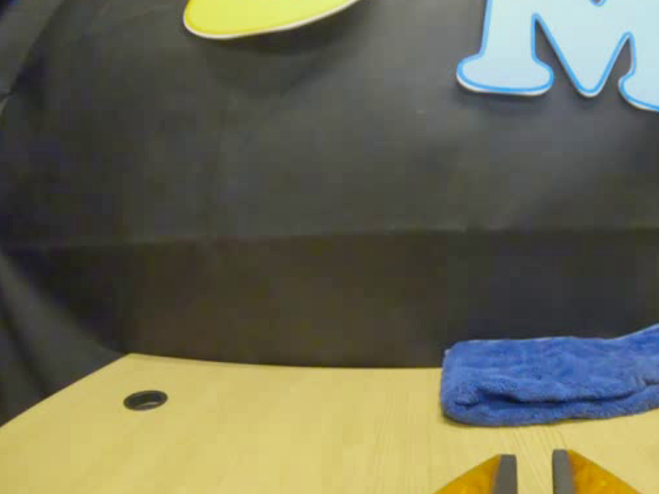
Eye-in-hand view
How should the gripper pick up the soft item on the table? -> Close the fingers around a thick edge of it and lift slowly so that it doesn't come undone.
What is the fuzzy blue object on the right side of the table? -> It is a towel.
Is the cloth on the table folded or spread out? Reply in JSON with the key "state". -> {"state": "folded"}
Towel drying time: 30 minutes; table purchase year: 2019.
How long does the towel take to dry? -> 30 minutes
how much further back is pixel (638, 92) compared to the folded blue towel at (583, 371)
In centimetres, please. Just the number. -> 5.6
